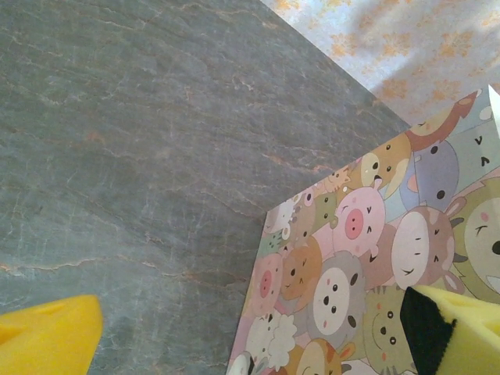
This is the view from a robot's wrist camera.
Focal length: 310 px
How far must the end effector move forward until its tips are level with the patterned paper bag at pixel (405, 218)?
Looks like 0.107 m.
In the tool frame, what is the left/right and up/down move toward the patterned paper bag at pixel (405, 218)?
Move 0.103 m right and 0.035 m down.
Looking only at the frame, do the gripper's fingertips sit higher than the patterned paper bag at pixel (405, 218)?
No.
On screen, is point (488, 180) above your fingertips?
Yes.
